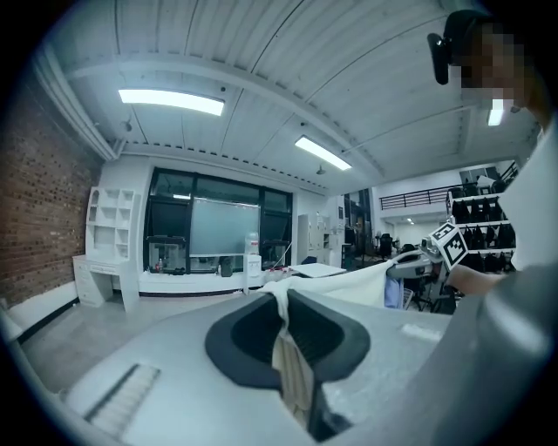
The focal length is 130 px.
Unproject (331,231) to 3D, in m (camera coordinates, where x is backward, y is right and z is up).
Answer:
(-3.650, 1.486, -0.171)

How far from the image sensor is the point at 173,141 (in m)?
1.774

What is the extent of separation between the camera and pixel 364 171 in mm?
2760

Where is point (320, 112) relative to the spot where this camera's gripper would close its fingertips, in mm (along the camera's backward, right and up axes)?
(-1279, 524, 1558)

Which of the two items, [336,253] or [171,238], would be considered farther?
[336,253]

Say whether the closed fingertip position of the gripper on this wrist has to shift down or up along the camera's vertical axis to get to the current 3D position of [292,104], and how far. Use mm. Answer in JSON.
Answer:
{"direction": "up", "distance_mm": 1398}

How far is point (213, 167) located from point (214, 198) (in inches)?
27.72

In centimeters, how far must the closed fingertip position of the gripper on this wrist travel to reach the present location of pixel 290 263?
375.4

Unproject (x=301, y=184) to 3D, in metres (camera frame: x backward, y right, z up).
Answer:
(-3.634, 0.597, 1.184)

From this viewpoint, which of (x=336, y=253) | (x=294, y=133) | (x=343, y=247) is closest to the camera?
(x=294, y=133)

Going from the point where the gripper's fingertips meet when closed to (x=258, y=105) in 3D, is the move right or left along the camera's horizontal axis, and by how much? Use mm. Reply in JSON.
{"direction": "left", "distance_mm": 291}

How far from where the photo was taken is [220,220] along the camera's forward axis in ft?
9.316

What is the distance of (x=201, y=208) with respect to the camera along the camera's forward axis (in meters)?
2.631

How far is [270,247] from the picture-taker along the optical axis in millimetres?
3525

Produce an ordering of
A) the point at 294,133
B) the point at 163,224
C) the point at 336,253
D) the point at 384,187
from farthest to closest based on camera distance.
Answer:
the point at 384,187
the point at 336,253
the point at 163,224
the point at 294,133

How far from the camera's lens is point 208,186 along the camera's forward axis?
277.4cm

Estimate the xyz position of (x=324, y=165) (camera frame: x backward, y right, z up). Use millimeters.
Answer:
(-2777, 1020, 1393)

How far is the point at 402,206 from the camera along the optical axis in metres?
5.970

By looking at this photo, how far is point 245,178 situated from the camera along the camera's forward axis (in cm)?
300.1

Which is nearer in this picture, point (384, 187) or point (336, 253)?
point (336, 253)

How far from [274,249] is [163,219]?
109.05 inches

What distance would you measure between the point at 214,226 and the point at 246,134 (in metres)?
1.984

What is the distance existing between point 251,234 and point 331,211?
305.3 centimetres

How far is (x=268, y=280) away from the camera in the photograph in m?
2.804

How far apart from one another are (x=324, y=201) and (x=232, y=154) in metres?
3.154

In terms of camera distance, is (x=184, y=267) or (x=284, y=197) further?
(x=284, y=197)

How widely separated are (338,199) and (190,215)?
4775 millimetres
